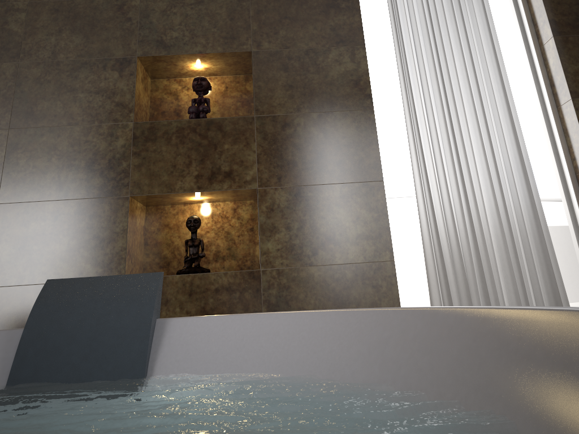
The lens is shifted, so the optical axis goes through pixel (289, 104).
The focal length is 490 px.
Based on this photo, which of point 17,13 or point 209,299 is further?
point 17,13

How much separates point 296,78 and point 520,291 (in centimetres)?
138

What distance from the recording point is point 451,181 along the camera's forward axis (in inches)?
87.9

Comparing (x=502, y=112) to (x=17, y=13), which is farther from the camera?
(x=17, y=13)

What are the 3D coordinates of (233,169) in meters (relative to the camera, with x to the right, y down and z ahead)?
(-0.26, 0.30, 2.29)

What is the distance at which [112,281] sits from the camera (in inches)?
54.1

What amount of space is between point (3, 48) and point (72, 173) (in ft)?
2.60

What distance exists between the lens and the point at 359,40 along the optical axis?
2.55m

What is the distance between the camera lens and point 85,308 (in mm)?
1296

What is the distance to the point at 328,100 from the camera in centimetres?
242

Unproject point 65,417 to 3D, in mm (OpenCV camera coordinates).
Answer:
(-356, 499, 779)

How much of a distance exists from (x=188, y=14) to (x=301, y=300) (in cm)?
153

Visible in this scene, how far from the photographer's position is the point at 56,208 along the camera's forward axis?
2.21 metres

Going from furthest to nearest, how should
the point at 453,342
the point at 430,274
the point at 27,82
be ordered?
1. the point at 27,82
2. the point at 430,274
3. the point at 453,342

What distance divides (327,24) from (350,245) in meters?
1.13

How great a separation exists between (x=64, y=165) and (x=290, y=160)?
3.45 ft

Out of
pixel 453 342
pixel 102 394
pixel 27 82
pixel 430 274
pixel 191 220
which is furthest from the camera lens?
pixel 27 82

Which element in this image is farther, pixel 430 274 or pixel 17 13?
pixel 17 13

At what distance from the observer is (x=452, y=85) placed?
245 centimetres

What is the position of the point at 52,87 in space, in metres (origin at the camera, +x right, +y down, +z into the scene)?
(-1.17, -0.08, 2.42)

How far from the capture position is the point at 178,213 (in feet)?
8.17

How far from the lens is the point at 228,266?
7.88 feet

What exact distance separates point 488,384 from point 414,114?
1734 mm
